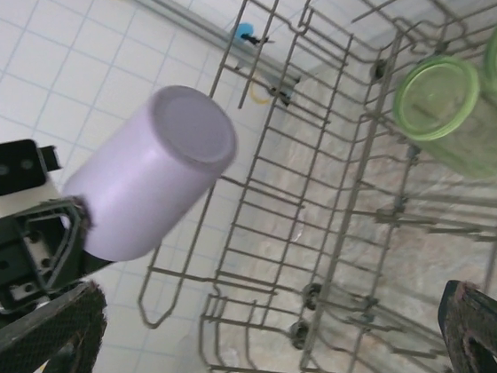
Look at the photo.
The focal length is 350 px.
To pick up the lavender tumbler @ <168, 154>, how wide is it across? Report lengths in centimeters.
6.4
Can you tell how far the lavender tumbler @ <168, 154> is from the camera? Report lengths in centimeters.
18.4
